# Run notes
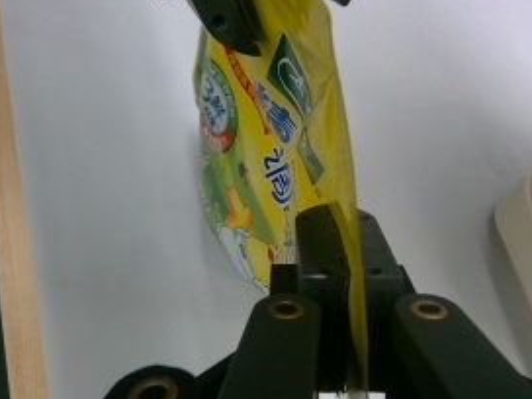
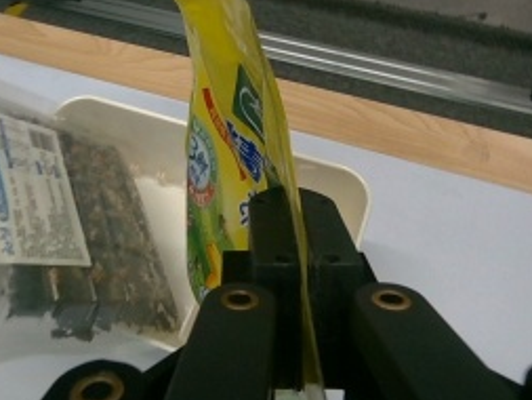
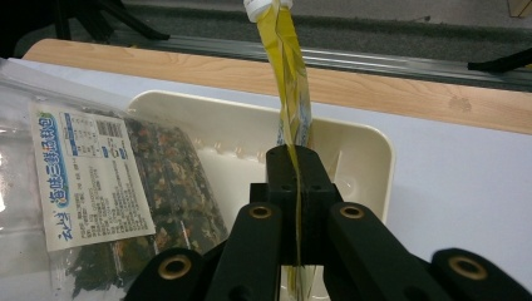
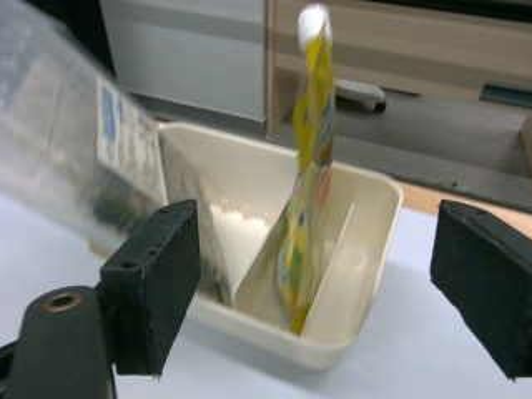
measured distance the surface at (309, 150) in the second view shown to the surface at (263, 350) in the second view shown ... 362 mm
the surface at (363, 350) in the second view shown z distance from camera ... 68 mm
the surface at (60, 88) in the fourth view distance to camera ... 213 mm
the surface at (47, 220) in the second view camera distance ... 245 mm
